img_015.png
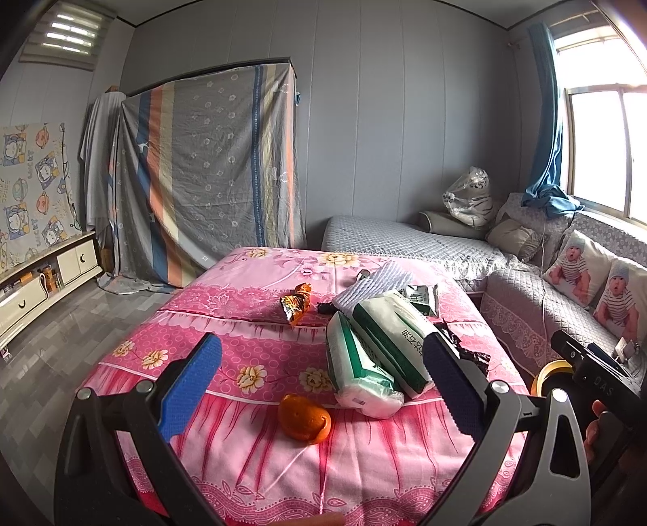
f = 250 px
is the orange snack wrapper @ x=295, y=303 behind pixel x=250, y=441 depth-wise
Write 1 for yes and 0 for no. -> 1
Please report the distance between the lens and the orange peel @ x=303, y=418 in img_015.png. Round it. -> 23 cm
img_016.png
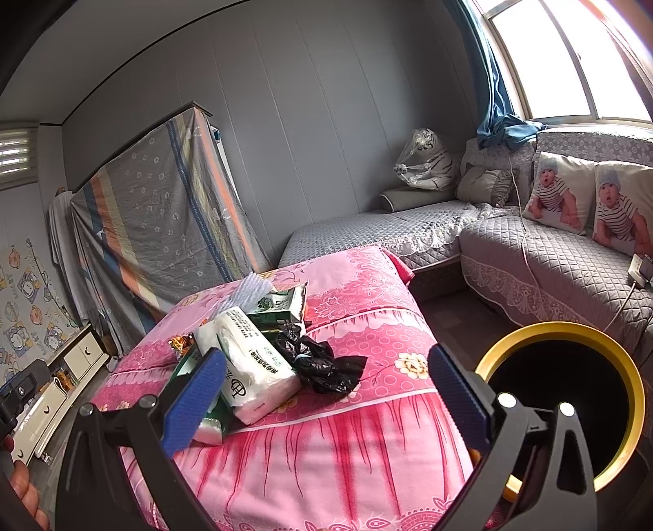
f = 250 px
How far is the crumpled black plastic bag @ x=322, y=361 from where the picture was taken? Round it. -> 29 cm
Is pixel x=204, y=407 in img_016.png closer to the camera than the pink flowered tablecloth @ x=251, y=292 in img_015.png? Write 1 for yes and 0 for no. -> 1
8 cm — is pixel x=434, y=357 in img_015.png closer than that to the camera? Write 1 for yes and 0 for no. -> 0
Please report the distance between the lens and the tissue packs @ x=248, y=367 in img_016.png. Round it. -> 25 cm
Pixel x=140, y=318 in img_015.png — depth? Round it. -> 122 cm
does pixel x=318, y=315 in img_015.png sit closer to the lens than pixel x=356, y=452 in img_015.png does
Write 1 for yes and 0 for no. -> 0
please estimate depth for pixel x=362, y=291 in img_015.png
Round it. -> 42 cm
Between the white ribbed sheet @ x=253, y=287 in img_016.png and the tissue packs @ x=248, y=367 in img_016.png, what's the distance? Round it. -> 18 cm
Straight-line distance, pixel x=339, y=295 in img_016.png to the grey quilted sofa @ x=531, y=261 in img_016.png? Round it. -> 67 cm
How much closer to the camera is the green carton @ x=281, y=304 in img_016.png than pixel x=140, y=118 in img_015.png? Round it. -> 87 cm
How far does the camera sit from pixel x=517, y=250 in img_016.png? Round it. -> 70 cm
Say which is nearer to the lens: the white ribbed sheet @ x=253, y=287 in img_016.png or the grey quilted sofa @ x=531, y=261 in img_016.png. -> the white ribbed sheet
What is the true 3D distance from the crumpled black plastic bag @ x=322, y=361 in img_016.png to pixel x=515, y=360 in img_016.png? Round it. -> 27 cm
